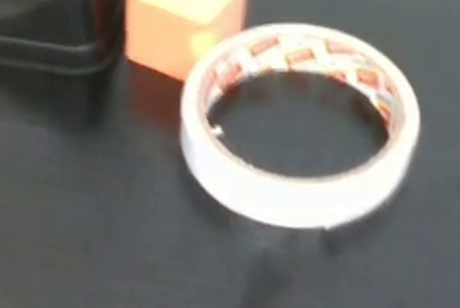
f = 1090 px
20 centimeters of clearance, enough for the tape roll @ <338, 199>? Yes
Report the depth value at the tape roll @ <338, 199>. Use a full sentence. From where the picture was taken, the tape roll @ <338, 199> is about 41.5 centimeters away.
